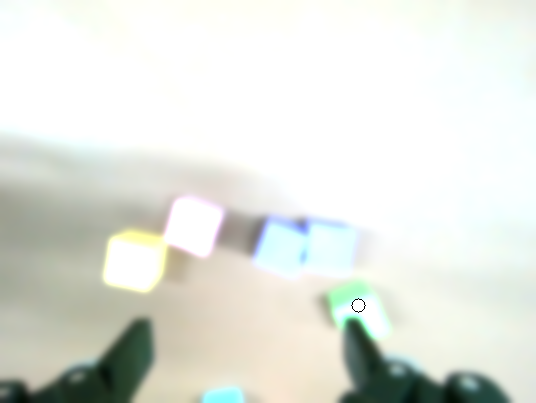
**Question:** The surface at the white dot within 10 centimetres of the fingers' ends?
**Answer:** nope

